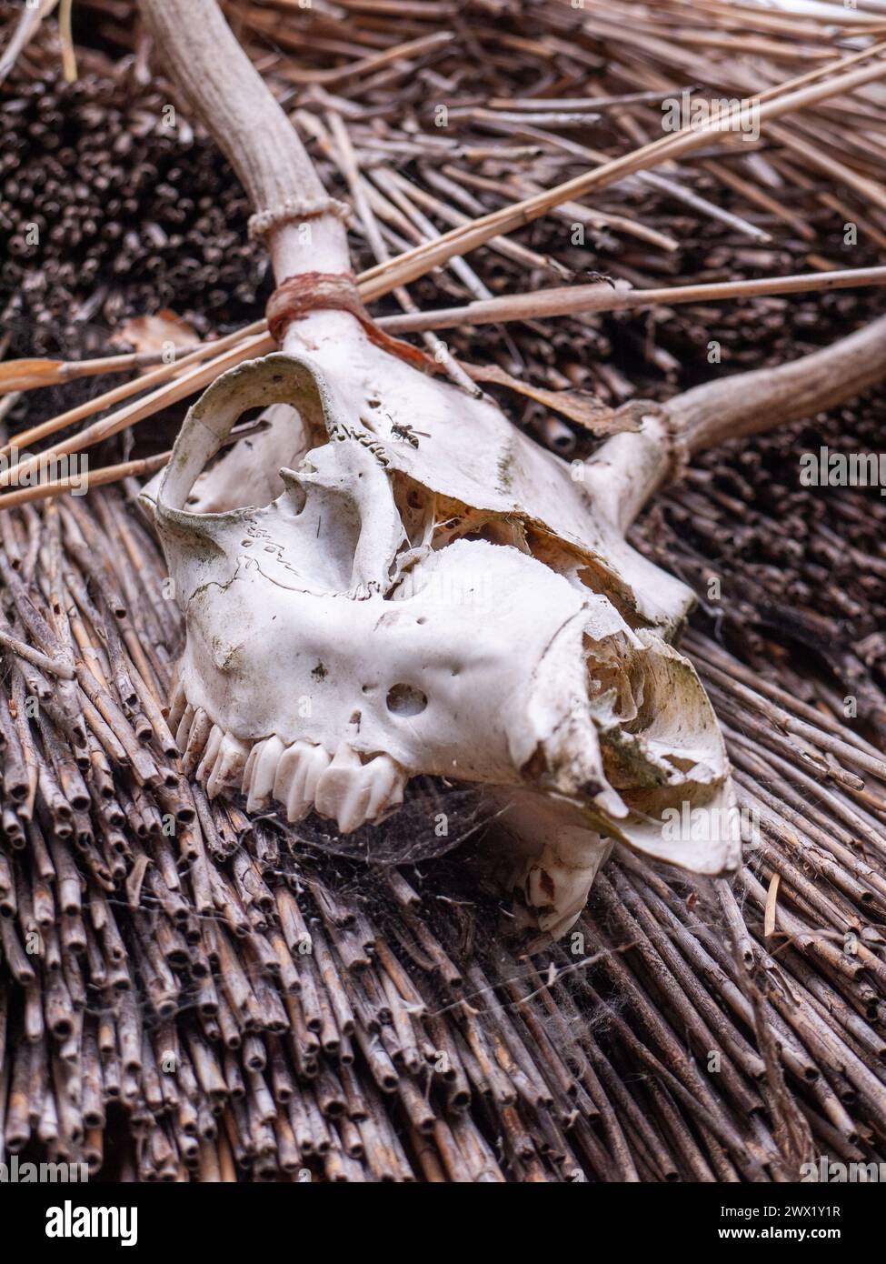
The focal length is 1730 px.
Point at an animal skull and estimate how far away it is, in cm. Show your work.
Location: (433, 627)
Edge pixels: (184, 430), (736, 859)
Span in the image = sqrt((736 - 184)**2 + (859 - 430)**2) = 699 px
True span ~ 22.0 cm
Depth = focal length * true span / span in the image = 1730 * 22.0 / 699 = 54.4 cm
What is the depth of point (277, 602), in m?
0.543
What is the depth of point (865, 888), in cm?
59.5
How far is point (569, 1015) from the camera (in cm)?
55.5
